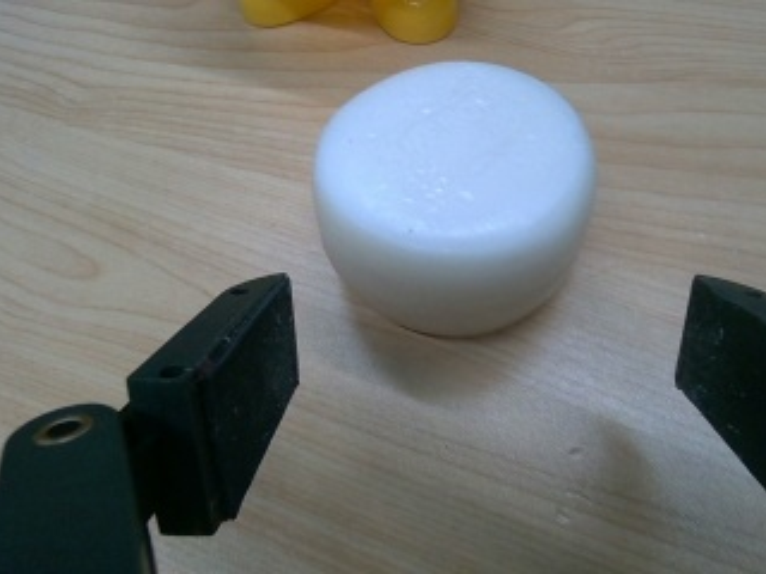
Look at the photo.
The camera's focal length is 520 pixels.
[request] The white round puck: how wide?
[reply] Edge to edge, the white round puck spans 5.9 centimeters.
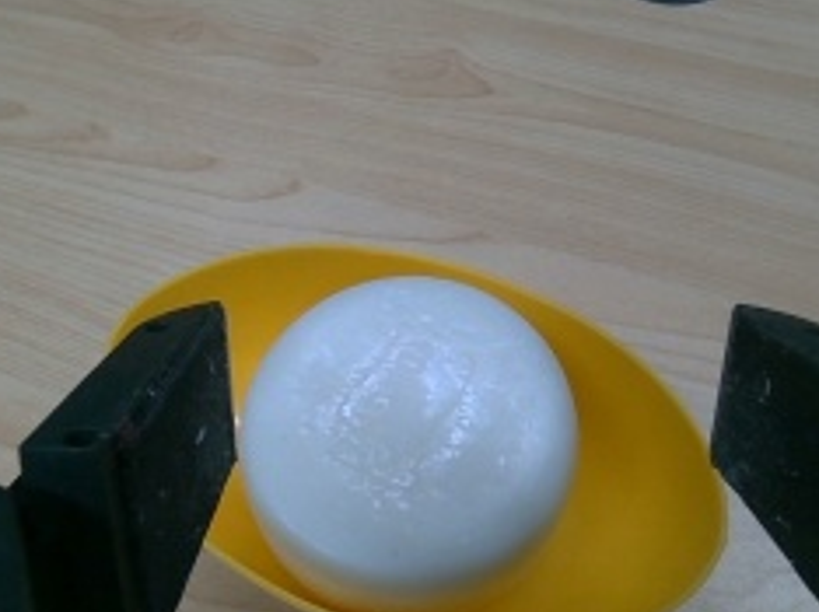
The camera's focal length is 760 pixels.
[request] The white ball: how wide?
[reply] Edge to edge, the white ball spans 6.2 centimeters.
